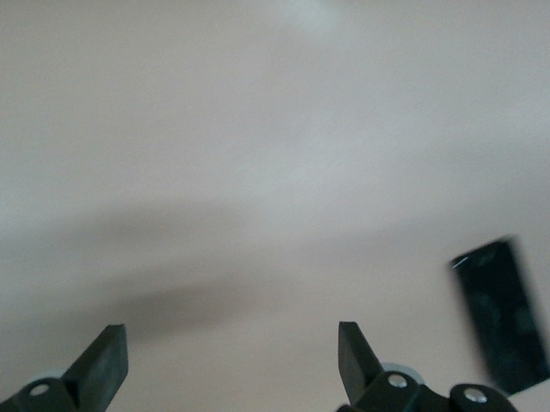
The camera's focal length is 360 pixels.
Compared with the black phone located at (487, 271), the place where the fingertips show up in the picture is lower.
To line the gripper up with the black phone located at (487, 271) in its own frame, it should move 10.0 inches to the right and 1.5 inches down.
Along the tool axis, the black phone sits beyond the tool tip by 8.3 inches.
